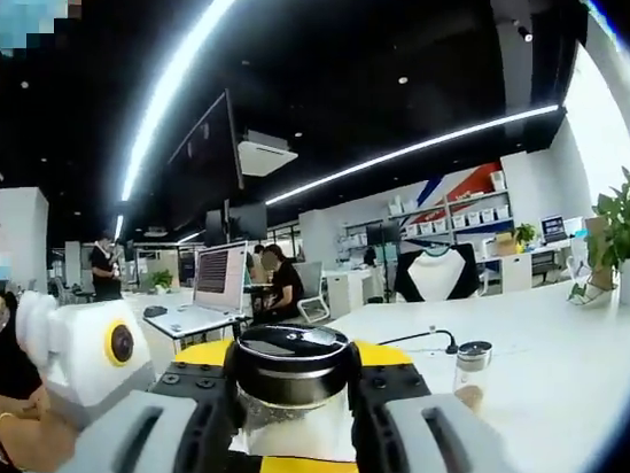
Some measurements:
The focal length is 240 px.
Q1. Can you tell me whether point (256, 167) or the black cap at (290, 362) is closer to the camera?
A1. The black cap at (290, 362) is nearer.

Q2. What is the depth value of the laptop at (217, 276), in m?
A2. Maybe 0.83 meters.

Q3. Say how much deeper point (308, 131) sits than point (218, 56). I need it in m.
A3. By about 1.58 meters.

